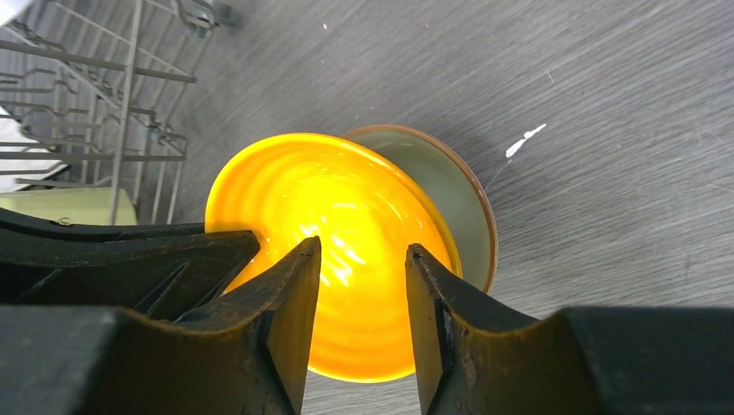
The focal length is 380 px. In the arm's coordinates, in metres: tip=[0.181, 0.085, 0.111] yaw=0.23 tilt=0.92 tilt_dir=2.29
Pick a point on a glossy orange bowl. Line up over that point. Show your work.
Glossy orange bowl: at (304, 186)
Where the gripper would land: (399, 238)
Gap right in the image ≈ -0.047 m
Gap up in the image ≈ 0.023 m
Image right, in the arm's axes = (cos(yaw), sin(yaw)) = (cos(0.23), sin(0.23)) = (0.974, 0.228)
Image up, in the arm's axes = (-sin(yaw), cos(yaw)) = (-0.228, 0.974)
Move = gap right * image right + gap up * image up = -0.047 * (0.974, 0.228) + 0.023 * (-0.228, 0.974) = (-0.051, 0.012) m
Target = tip + move = (0.181, 0.085) + (-0.051, 0.012) = (0.130, 0.097) m
Length of the move = sqrt((-0.051)^2 + 0.012^2) = 0.052 m
Already lined up (within 0.02 m)? 0.052 >= 0.02, so no
